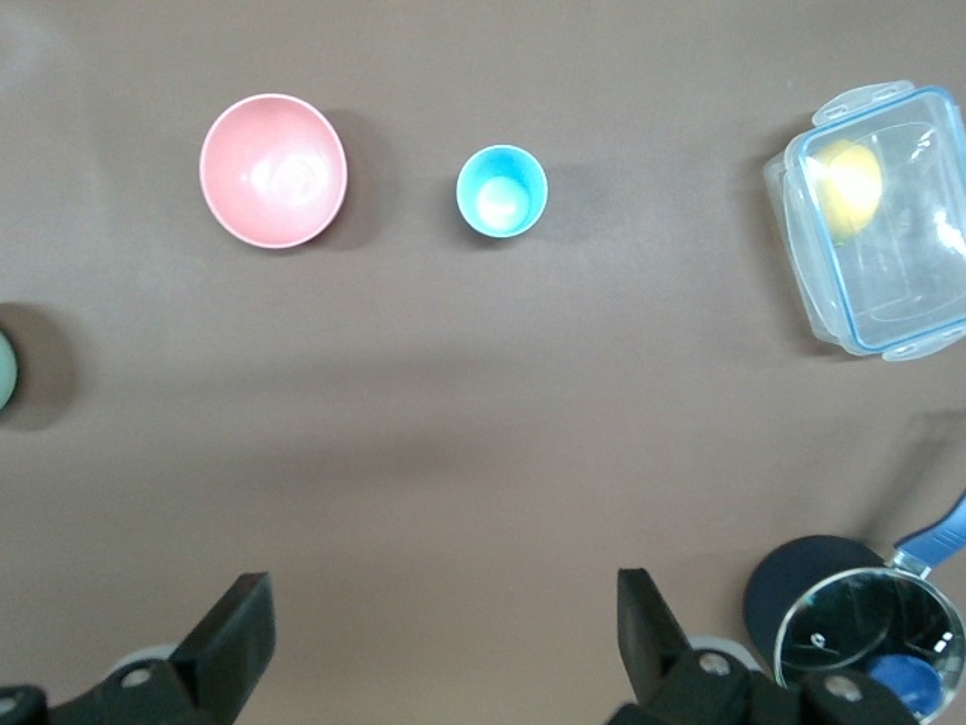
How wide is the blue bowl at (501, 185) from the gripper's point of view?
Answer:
8.3 centimetres.
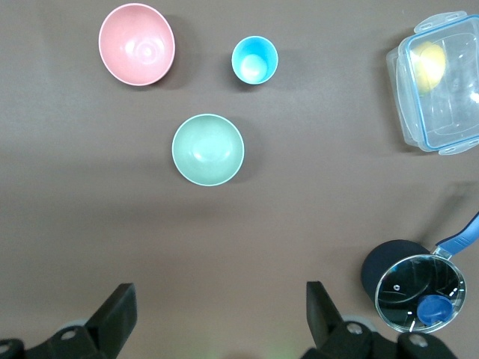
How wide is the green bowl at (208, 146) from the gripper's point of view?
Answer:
14.1 centimetres.
